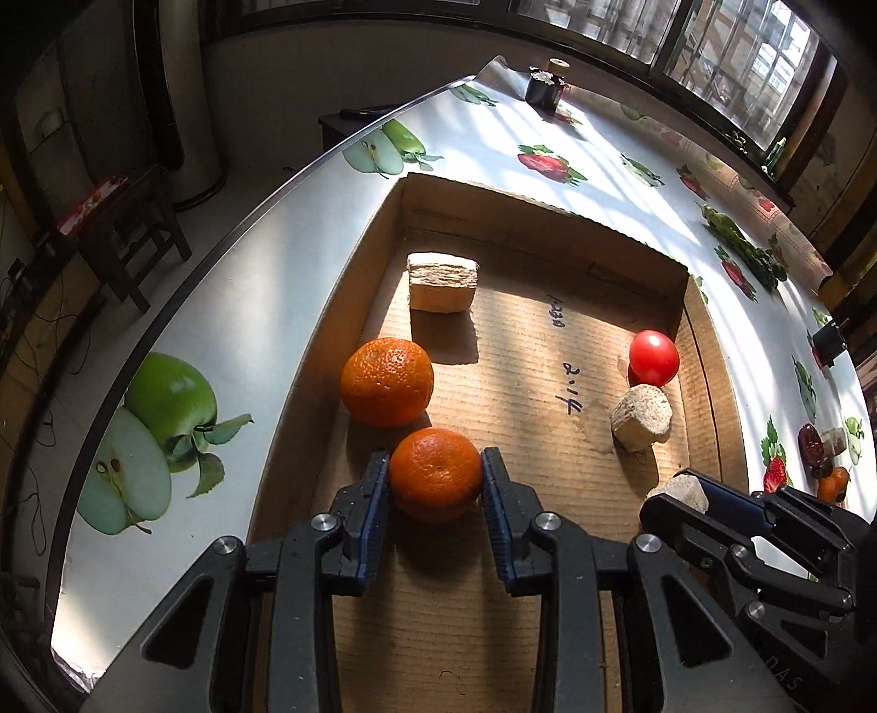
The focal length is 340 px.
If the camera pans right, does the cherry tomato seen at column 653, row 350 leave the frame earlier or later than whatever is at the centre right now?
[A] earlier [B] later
B
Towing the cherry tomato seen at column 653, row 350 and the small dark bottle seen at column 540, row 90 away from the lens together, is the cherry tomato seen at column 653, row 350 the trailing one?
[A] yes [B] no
A
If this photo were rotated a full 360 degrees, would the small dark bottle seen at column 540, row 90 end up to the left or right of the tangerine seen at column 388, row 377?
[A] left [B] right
B
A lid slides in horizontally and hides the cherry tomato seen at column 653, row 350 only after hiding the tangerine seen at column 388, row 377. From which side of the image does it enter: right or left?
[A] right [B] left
B
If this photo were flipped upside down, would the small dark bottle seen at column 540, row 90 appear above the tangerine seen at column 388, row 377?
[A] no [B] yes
A
